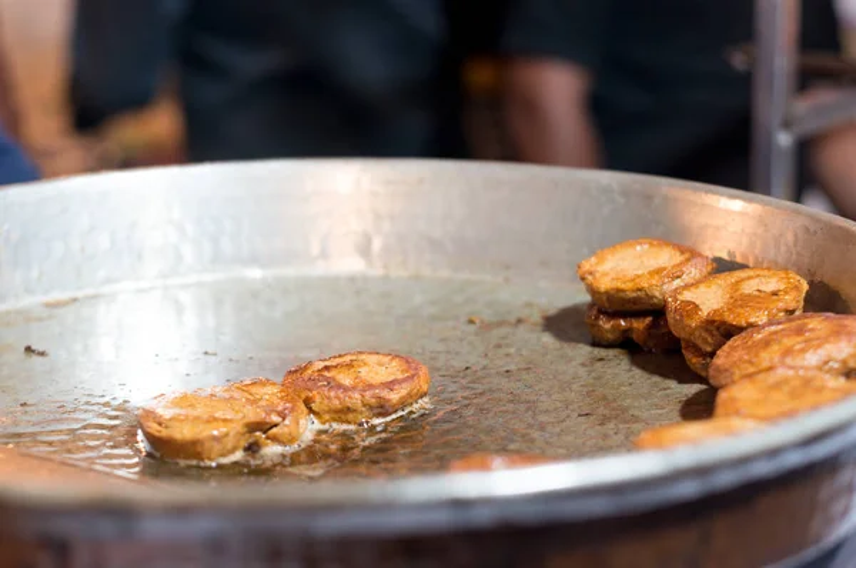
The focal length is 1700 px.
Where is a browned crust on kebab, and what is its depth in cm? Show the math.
Pixel: (223, 420)
Endpoints: (141, 430), (307, 410)
Size in the image = √((307 − 141)² + (430 − 410)²) = 167 px
Physical size ≈ 8.0 cm
Depth = focal length × physical size / size in the image = 1700 × 8.0 / 167 = 81.4 cm
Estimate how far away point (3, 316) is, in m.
1.030
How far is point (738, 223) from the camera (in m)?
0.996
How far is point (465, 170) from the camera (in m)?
1.115
